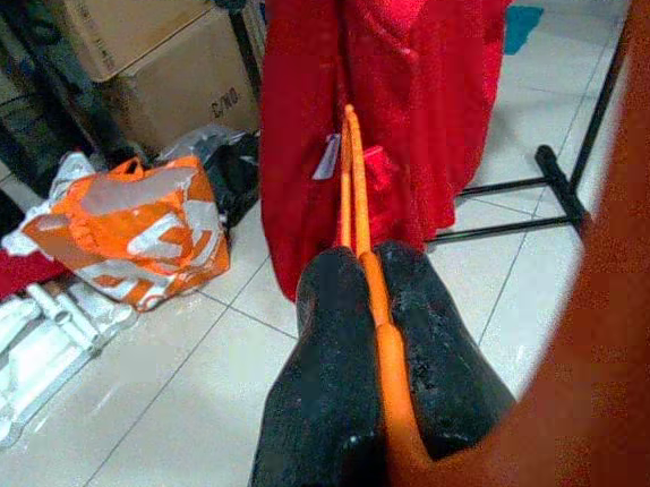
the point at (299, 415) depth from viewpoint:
5.7 cm
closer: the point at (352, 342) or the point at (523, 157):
the point at (352, 342)
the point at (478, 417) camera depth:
6.2 cm
